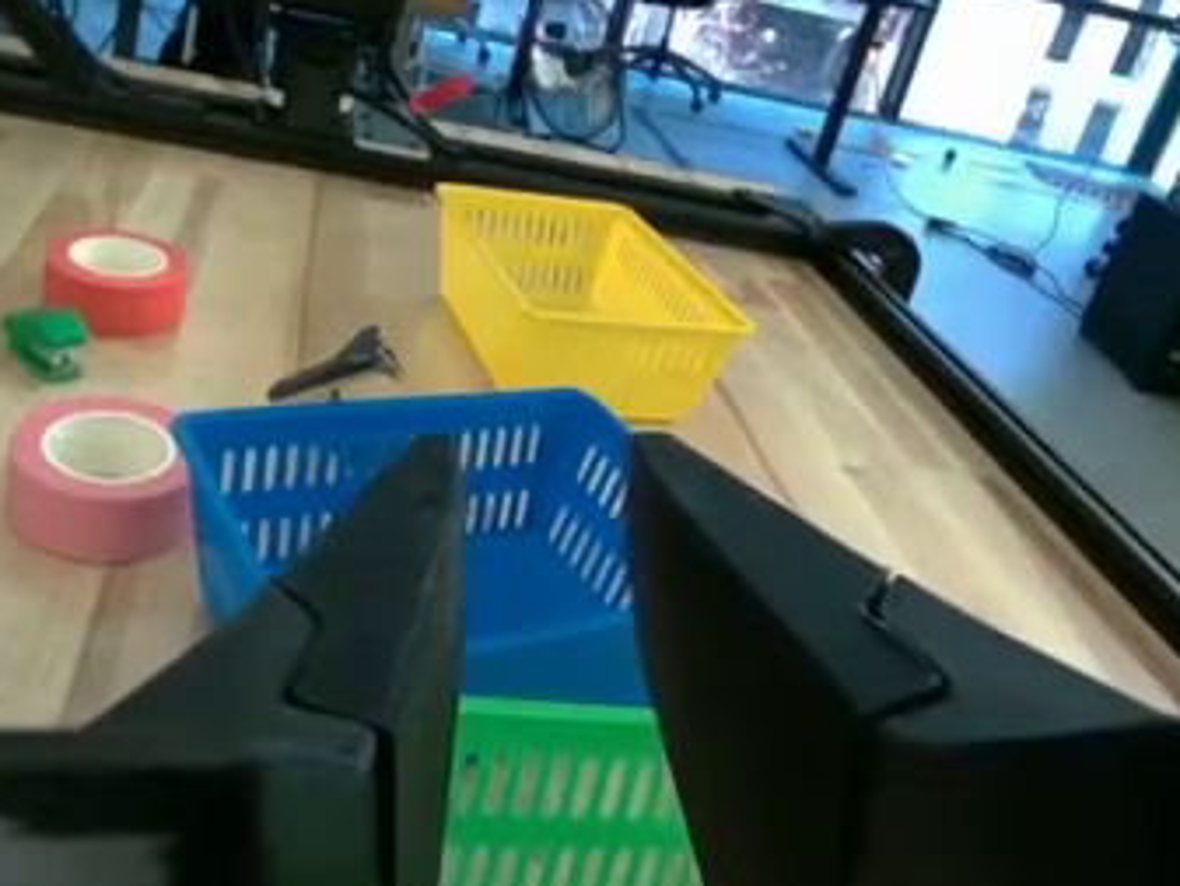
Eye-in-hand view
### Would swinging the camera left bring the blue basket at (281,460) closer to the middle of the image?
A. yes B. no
A.

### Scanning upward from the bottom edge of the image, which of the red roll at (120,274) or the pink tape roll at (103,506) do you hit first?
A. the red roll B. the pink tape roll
B.

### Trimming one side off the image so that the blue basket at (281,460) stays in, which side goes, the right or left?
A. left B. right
B.

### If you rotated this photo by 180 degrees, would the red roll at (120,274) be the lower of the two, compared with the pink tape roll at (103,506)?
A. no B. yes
B.

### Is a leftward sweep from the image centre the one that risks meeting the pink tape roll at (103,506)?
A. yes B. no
A.

